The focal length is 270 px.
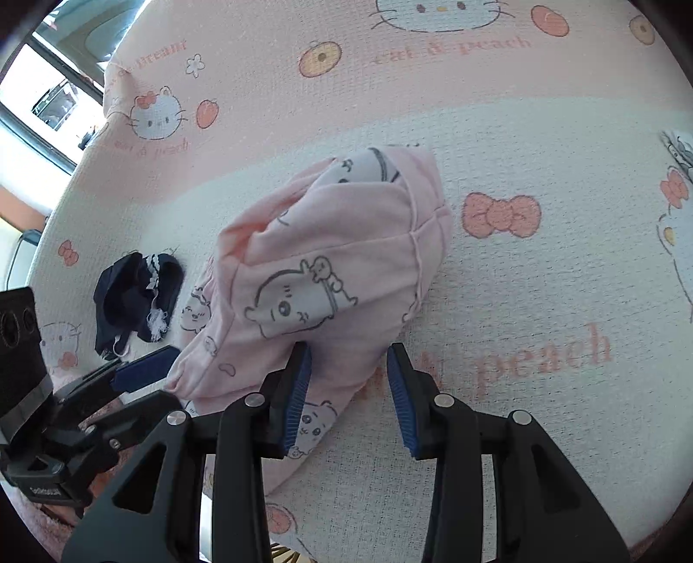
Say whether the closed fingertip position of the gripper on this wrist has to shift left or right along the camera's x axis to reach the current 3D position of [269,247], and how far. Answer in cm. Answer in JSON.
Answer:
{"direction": "left", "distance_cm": 2.8}

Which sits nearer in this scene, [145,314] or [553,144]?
[553,144]

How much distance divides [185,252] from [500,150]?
377mm

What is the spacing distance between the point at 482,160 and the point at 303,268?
0.541 feet

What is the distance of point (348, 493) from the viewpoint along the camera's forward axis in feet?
0.415

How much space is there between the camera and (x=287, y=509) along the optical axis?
0.447 feet

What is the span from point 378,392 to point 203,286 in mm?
114

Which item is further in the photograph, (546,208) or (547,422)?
(546,208)

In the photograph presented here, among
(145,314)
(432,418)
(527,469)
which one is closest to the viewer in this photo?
(527,469)

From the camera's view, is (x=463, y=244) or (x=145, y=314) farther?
(x=145, y=314)

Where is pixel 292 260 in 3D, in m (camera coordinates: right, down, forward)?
(-0.019, -0.010, 0.092)

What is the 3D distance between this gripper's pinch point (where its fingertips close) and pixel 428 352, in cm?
4.6

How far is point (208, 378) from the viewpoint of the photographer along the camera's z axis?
102 mm

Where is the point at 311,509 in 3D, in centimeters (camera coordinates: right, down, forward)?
(-2.3, 14.5, 13.1)

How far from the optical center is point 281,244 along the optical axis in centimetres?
9.1

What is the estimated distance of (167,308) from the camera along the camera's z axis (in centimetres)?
27.4

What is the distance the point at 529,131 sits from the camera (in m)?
0.153

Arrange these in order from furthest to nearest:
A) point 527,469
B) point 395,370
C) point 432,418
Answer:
1. point 395,370
2. point 432,418
3. point 527,469

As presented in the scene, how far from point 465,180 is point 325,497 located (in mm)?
235

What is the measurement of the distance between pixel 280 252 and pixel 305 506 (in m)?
0.163

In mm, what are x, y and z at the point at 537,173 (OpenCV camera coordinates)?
(137, -82, 141)

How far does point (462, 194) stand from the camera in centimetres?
16.4

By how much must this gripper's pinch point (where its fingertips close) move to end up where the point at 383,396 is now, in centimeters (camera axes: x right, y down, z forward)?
(2.0, 2.4, 1.2)

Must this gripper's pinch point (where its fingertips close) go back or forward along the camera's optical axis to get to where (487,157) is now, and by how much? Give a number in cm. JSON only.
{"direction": "forward", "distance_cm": 3.5}

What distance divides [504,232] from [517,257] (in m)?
0.019

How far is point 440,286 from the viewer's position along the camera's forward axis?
0.151 m

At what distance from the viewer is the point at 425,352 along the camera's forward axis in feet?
0.463
